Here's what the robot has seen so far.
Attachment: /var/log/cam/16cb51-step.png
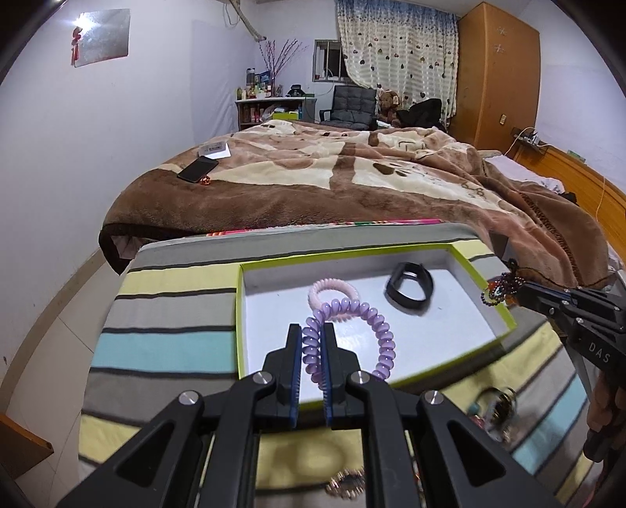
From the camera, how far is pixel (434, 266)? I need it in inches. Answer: 11.8
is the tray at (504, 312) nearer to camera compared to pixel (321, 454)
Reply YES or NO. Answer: NO
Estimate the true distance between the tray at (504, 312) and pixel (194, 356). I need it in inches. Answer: 12.9
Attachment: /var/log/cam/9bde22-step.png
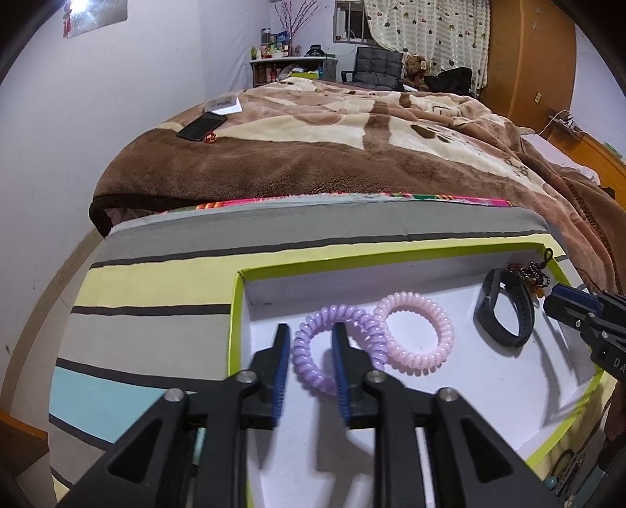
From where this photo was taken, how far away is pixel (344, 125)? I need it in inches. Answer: 22.0
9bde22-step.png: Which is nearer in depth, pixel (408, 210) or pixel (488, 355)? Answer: pixel (488, 355)
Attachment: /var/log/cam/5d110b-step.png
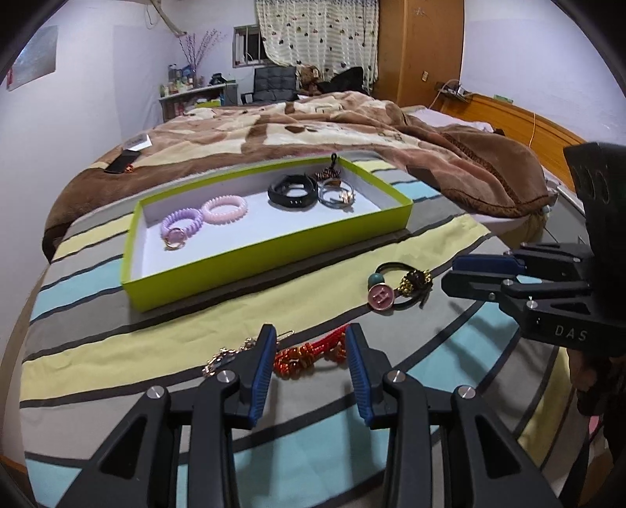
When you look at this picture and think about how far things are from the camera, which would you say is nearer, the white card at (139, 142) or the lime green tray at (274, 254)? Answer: lime green tray
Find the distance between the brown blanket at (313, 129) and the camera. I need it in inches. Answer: 29.7
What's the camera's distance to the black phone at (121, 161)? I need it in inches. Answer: 22.1
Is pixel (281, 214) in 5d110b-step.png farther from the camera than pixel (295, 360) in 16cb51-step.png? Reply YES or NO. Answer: YES
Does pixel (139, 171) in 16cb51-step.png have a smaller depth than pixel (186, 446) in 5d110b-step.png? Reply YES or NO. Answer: NO
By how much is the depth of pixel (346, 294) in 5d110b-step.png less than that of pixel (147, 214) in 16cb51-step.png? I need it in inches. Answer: 13.7
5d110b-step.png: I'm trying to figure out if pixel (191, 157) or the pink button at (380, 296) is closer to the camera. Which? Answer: pink button at (380, 296)
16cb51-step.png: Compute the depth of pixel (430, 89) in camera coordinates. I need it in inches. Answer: 67.4
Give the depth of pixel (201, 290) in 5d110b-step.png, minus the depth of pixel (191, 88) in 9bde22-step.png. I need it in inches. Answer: -39.0
